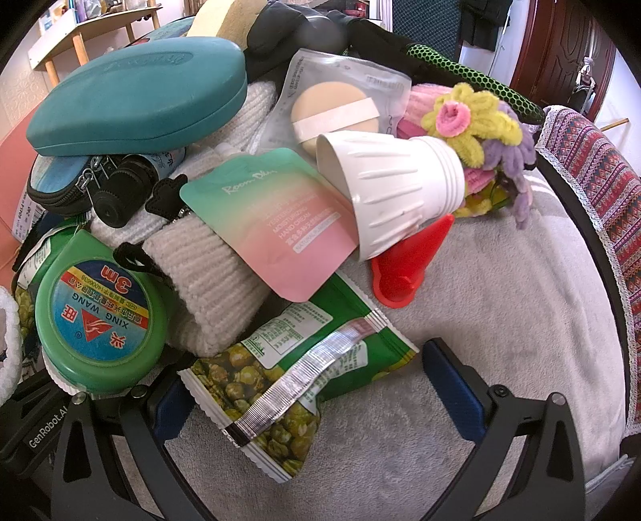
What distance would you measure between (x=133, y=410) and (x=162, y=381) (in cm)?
1.9

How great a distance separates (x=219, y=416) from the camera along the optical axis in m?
0.07

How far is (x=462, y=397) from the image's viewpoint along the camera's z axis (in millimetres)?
69

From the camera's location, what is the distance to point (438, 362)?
9.2 centimetres

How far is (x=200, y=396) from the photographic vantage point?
0.235ft

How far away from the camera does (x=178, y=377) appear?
0.07 meters

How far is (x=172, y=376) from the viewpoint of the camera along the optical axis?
0.07 meters

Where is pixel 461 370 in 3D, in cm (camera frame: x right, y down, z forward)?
(5.9, 4.2, 7.9)

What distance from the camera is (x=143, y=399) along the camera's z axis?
0.06 metres

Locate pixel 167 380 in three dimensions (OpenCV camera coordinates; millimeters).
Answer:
(-55, 43, 72)

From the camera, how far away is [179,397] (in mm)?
71

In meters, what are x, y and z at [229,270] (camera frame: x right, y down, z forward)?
(-0.032, 0.002, 0.087)

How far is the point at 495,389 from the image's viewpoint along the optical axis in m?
0.06
